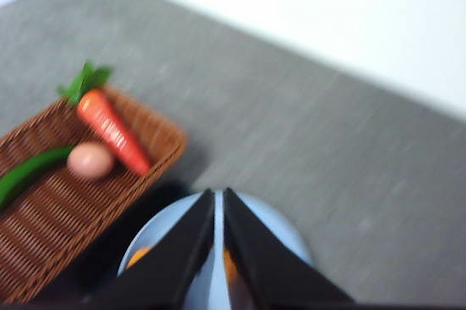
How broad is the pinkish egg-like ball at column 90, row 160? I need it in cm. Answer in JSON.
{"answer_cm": 5.8}
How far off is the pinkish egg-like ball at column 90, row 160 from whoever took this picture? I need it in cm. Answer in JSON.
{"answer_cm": 47.8}
